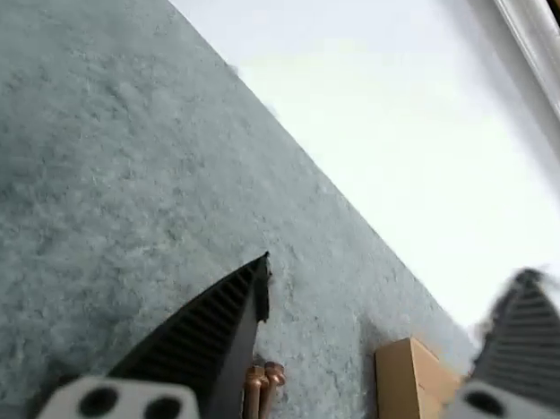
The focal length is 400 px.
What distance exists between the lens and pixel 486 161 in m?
0.466

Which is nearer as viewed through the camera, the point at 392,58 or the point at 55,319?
the point at 55,319

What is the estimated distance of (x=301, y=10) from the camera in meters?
0.401

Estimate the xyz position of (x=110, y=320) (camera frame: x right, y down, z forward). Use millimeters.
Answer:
(-89, 58, 212)

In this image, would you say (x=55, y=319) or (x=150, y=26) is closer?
(x=55, y=319)

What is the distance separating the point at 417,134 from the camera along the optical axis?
0.460 metres

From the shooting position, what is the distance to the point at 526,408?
0.218 feet

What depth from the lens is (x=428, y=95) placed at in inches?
17.00

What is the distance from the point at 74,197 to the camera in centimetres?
23.1

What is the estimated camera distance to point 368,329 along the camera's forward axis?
407mm

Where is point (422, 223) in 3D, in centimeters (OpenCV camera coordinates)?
(18.7, 1.8, 53.0)

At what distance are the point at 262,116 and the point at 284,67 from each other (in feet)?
0.189

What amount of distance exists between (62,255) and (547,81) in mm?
438

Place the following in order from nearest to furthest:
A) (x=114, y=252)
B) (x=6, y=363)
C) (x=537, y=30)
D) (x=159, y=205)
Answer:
(x=6, y=363) → (x=114, y=252) → (x=159, y=205) → (x=537, y=30)

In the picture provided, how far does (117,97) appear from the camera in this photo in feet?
0.977

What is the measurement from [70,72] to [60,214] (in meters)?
0.112

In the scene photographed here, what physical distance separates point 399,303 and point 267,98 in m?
0.291

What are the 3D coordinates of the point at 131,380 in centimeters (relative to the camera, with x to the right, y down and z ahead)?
(-3.0, 3.4, 8.1)

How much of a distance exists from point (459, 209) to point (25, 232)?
0.468 meters

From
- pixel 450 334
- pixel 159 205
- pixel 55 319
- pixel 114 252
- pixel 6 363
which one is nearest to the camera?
pixel 6 363

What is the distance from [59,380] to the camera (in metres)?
0.181

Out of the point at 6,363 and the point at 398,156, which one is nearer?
the point at 6,363

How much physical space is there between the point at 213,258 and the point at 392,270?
31.1 centimetres
